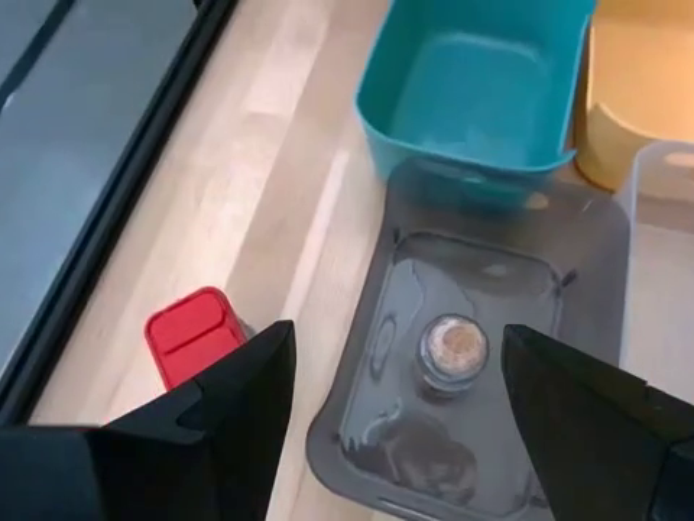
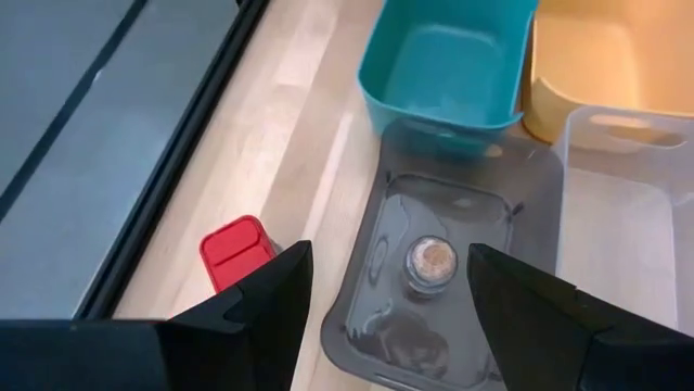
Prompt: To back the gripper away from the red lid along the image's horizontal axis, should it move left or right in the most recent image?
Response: right

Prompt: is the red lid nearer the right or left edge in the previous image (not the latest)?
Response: left

